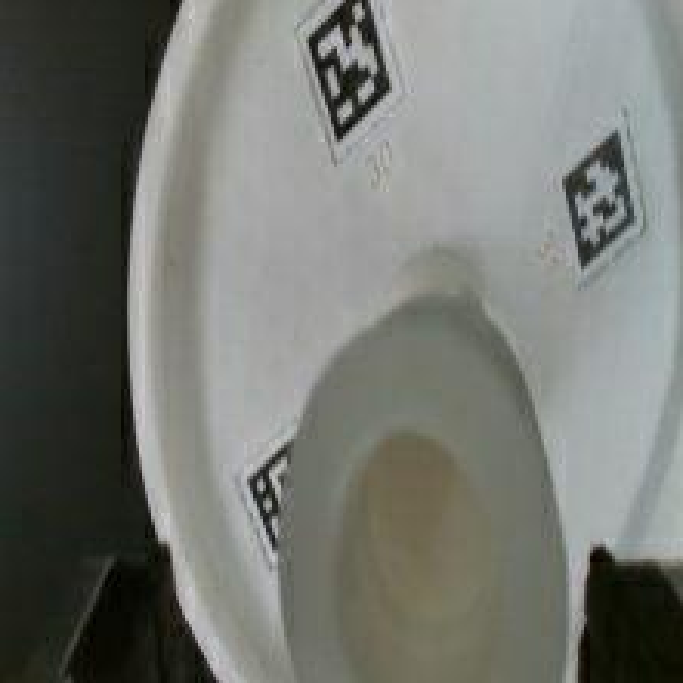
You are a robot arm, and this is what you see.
Question: Find the distance between point x=610, y=84 and the camera. A rough figure will do. Reply in plain English.
Answer: That's 0.16 meters.

Question: what is the distance from camera to point x=239, y=347 minus the distance to point x=310, y=499
A rough figure will do. Reply in plain English.
Answer: Close to 0.09 meters.

Question: I want to know how far point x=647, y=499 is from the camera. A rough figure will do. Reply in plain English.
Answer: Point x=647, y=499 sits about 0.19 meters away.

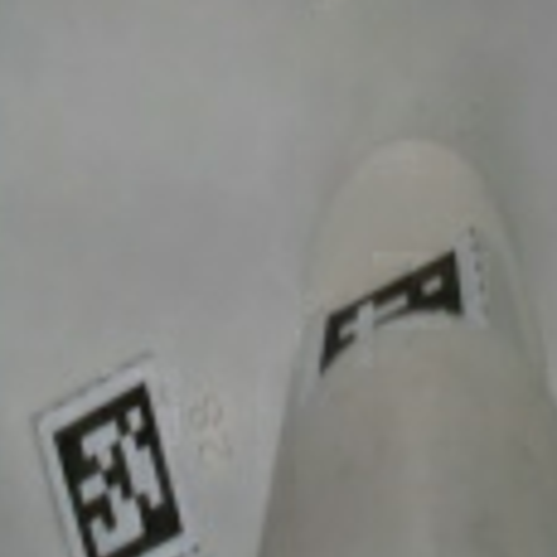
Question: Find the distance between point x=346, y=210 and the camera. A rough figure will do. Reply in plain English.
Answer: That's 0.14 meters.

Question: I want to know how far point x=530, y=21 is from the camera. A rough figure will do. Reply in plain English.
Answer: Point x=530, y=21 sits about 0.14 meters away.

